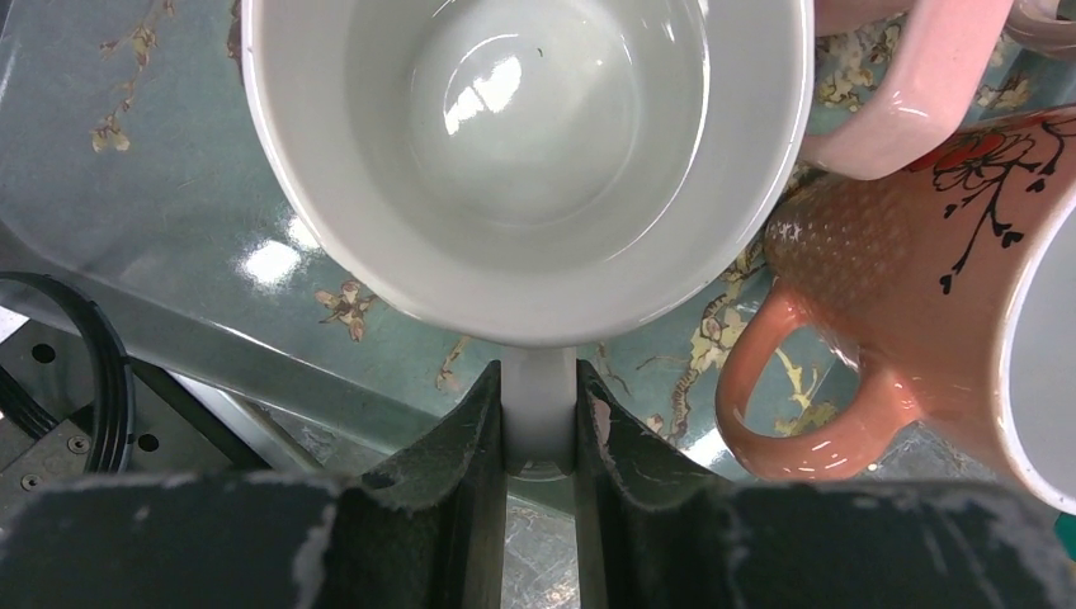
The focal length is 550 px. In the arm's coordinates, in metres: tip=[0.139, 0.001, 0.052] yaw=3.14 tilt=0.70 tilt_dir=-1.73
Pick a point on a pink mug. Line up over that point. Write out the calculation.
Pink mug: pixel (909, 117)
Spot straight below the gripper: (539, 374)
Error right in the image ≈ 0.051 m
Error up in the image ≈ 0.059 m
Image right, in the arm's axes = (cos(yaw), sin(yaw)) = (cos(3.14), sin(3.14)) = (-1.000, 0.002)
Image up, in the arm's axes = (-sin(yaw), cos(yaw)) = (-0.002, -1.000)
Move = error right · image right + error up · image up = 0.051 · (-1.000, 0.002) + 0.059 · (-0.002, -1.000) = (-0.051, -0.059) m
Target = tip + move = (0.139, 0.001) + (-0.051, -0.059) = (0.088, -0.058) m
Length of the move = √((-0.051)² + (-0.059)²) = 0.078 m
Lined up to begin with (within 0.02 m)? 0.078 ≥ 0.02, so no
